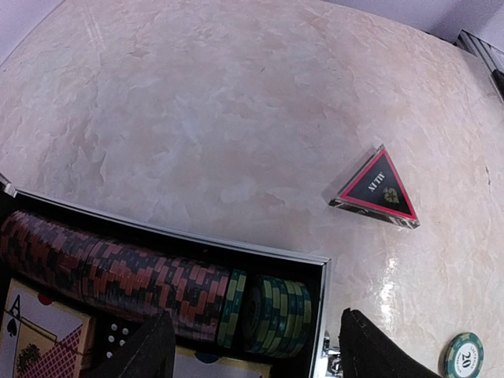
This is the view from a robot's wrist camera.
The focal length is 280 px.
**Question:** In order to align with the green chip at x=465, y=354, should the arm translate left or right?
**Answer:** Right

**Question:** the dark triangular marker at x=375, y=193 relative to the jaws, all three axes please
Round it.
**Answer:** Right by 8 centimetres; up by 1 centimetre; forward by 10 centimetres

**Question:** For pointing straight at the green chip at x=465, y=354, is the needed shift up or down in the camera frame?
**Answer:** Down

**Question:** Can you tell how far the green chip at x=465, y=354 is from the camera? Round it.
**Answer:** About 13 centimetres

